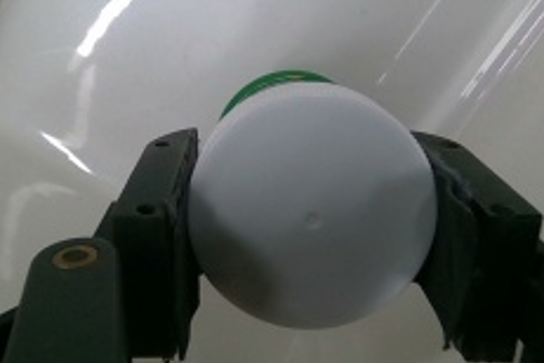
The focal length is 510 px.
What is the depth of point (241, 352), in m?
0.181
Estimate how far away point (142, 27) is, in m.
0.150
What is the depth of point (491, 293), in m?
0.076
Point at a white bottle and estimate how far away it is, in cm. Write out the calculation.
Location: (312, 203)
Opposite edges: (189, 206), (434, 206)
Size in pixels = 434 − 189 = 245 px
Actual size ≈ 4.3 cm
Depth = focal length × actual size ÷ size in pixels = 510 × 4.3 ÷ 245 = 9.0 cm
